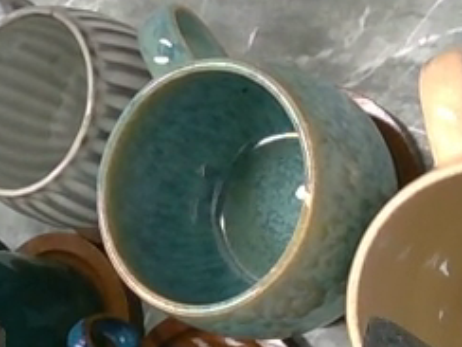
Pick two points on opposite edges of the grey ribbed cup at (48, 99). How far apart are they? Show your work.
Physical size ≈ 9.0 cm
Edges: (11, 206), (81, 9)
Size in pixels = √((81 - 11)² + (206 - 9)²) = 209 px
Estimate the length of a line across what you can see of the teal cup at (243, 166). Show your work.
Physical size ≈ 9.5 cm
Edges: (179, 317), (286, 68)
Size in pixels = √((286 - 179)² + (317 - 68)²) = 271 px
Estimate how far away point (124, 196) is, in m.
0.295
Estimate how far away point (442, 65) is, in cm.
23.4
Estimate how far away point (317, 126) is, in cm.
24.7
